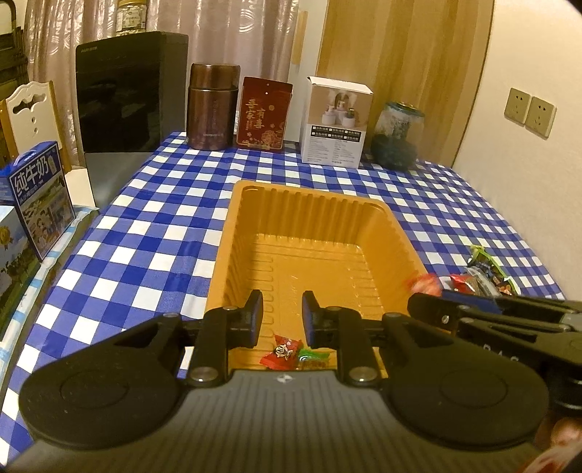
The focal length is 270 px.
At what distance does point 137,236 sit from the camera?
1.060ft

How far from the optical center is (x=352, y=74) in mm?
593

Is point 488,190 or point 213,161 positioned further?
point 488,190

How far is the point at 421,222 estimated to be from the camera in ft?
1.501

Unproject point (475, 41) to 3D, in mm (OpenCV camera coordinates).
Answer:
(571, -559, 499)

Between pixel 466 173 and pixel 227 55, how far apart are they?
128.9cm

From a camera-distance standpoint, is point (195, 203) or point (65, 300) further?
point (195, 203)

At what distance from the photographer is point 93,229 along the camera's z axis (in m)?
0.316

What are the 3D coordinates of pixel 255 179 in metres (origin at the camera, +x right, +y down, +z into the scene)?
(-0.051, -0.094, 0.499)

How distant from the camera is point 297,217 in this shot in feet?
1.197

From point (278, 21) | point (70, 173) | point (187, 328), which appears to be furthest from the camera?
point (278, 21)

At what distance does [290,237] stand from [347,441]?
0.337 metres

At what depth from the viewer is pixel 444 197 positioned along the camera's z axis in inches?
22.33

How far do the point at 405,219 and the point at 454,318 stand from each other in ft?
1.185

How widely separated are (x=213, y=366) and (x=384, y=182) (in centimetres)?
58.5

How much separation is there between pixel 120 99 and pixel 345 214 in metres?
0.732

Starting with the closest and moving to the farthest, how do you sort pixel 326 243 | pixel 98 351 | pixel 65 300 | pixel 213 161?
pixel 98 351 → pixel 65 300 → pixel 326 243 → pixel 213 161

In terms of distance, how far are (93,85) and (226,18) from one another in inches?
35.52

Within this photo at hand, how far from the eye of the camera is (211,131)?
554 millimetres

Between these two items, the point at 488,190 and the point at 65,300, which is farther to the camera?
the point at 488,190

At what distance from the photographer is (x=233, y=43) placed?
1.193 m

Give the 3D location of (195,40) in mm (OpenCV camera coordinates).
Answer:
(-471, -1021, 1143)

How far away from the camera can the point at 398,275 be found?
0.949 ft
